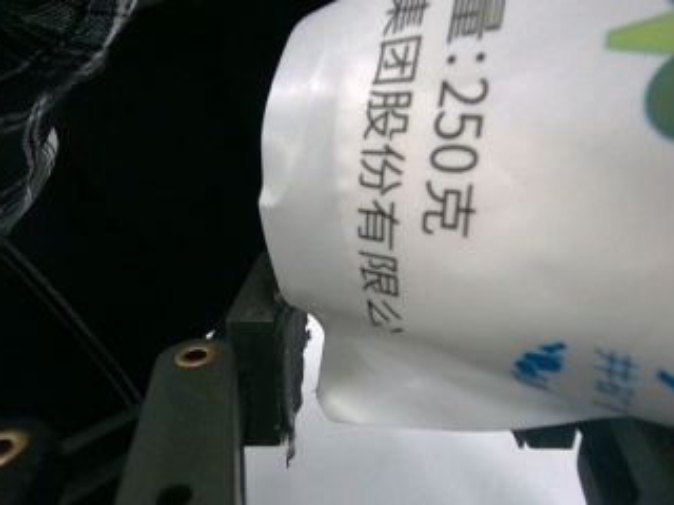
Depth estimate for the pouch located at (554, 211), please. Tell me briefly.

4.9 cm, roughly.

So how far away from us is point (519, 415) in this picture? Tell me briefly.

6.5 cm, roughly.

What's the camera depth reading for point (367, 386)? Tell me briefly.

Point (367, 386) sits about 7.6 cm away.

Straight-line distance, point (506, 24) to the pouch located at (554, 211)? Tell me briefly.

I get 2.2 cm.

